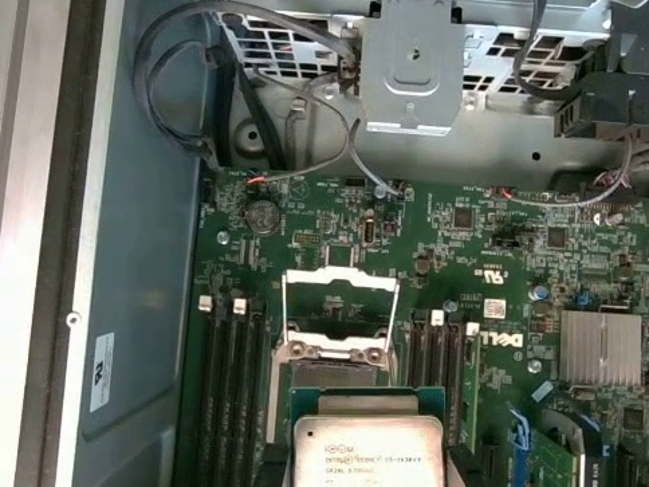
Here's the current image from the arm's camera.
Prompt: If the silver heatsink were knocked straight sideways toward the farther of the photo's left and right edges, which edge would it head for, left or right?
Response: left

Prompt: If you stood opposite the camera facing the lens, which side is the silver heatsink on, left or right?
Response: left

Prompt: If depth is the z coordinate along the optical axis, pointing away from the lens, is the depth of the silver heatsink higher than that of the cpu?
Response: yes

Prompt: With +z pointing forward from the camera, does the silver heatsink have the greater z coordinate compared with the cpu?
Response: yes

